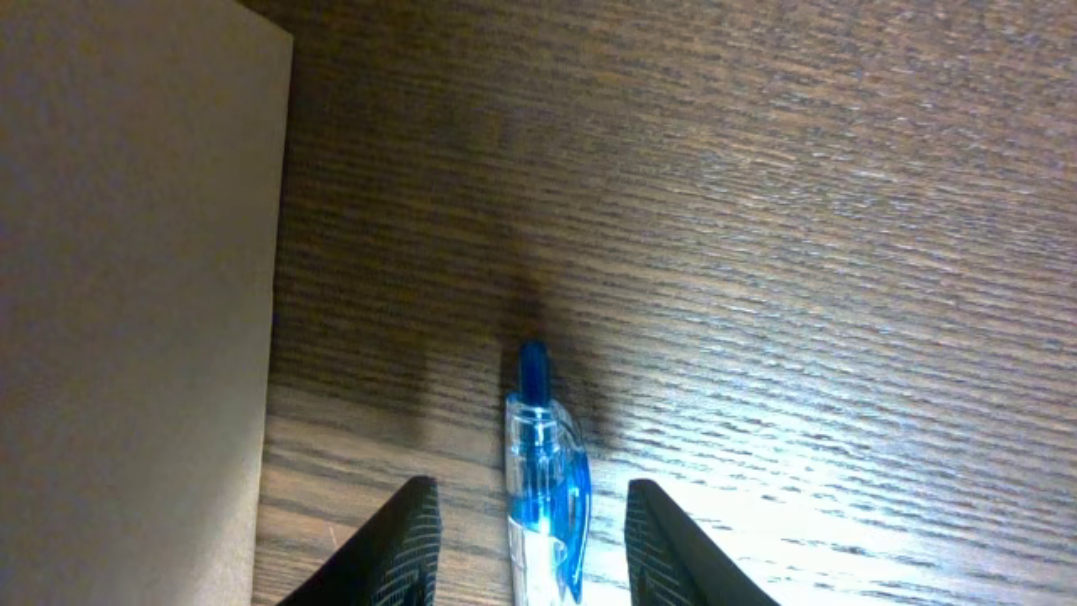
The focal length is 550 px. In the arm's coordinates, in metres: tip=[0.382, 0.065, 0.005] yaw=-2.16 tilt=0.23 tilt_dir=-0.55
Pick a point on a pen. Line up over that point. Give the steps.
Pen: pixel (547, 470)
Spot straight below the gripper: (533, 475)
Offset right in the picture ≈ 0.002 m
Offset up in the picture ≈ 0.002 m
Picture right, in the arm's axes = (cos(yaw), sin(yaw)) = (cos(-2.16), sin(-2.16)) = (-0.556, -0.831)
Picture up, in the arm's axes = (-sin(yaw), cos(yaw)) = (0.831, -0.556)
Move = offset right × picture right + offset up × picture up = 0.002 × (-0.556, -0.831) + 0.002 × (0.831, -0.556) = (0.001, -0.003) m
New position = tip + move = (0.382, 0.065) + (0.001, -0.003) = (0.383, 0.062) m
Distance to move = √(0.001² + (-0.003)²) = 0.003 m
Already lined up (within 0.02 m)? 0.003 < 0.02, so yes
